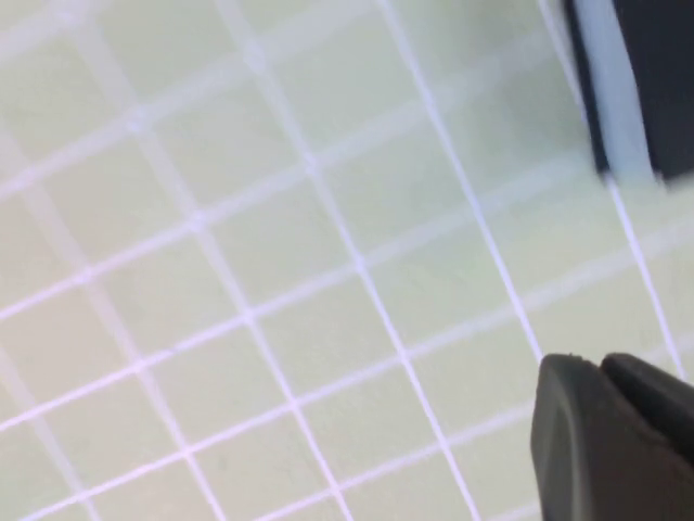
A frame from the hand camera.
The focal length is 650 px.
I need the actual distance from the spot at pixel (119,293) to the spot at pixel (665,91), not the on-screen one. 204 mm
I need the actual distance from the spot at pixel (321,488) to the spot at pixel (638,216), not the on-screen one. 165 mm
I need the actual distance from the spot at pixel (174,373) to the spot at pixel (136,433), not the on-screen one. 30 mm
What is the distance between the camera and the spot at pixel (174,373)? 263 mm
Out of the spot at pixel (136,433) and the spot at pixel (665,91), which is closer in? the spot at pixel (665,91)
